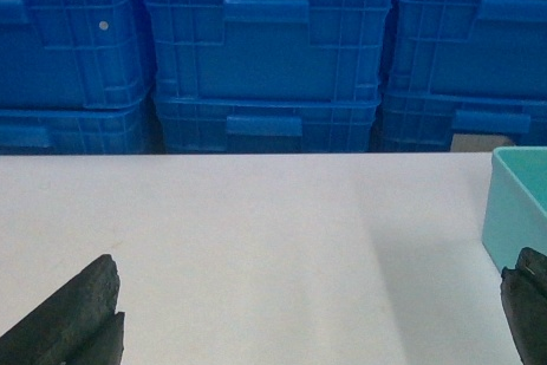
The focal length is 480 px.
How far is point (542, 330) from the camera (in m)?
0.090
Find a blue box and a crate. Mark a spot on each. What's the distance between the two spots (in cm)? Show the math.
Blue box: at (197, 126), depth ≈ 66.2 cm
Crate: at (292, 38), depth ≈ 59.3 cm
Gap across the image ≈ 16.6 cm
Depth gap = 66.2 − 59.3 = 6.9 cm
Distance = √(gap across the image² + depth gap²) = √(16.6² + 6.9²) = 18.0 cm
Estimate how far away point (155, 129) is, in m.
0.696
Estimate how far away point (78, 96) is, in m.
0.593
